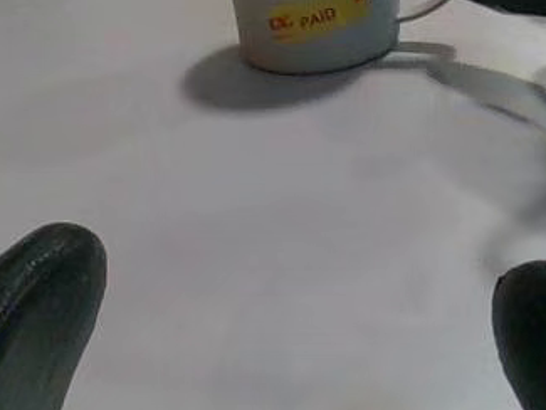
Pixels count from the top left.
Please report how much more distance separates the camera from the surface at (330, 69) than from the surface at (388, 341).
13.6 cm

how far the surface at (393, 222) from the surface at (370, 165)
3.4 cm

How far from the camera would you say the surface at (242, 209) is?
22.9 cm

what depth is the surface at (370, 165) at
24.1 cm

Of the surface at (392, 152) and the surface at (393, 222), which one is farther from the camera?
The surface at (392, 152)

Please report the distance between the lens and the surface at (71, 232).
9.4 cm

